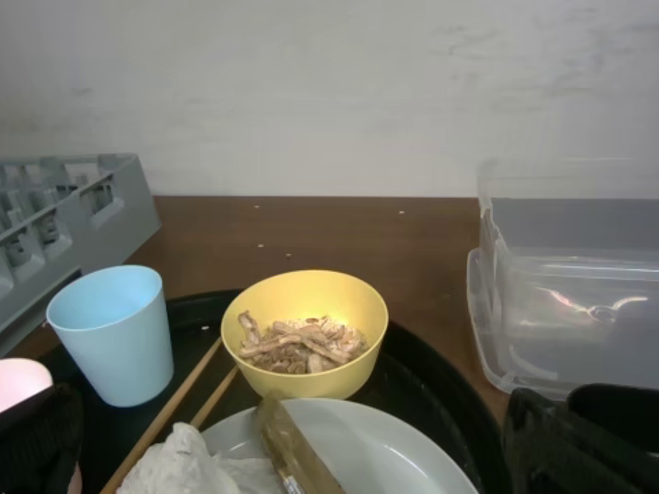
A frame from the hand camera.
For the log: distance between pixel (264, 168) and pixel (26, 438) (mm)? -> 596 mm
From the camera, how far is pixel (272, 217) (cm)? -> 59.6 cm
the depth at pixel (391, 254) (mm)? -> 491 mm
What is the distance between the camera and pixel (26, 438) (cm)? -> 7.2 cm
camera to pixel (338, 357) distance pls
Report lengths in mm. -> 326 mm
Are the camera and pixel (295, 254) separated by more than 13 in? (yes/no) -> Yes
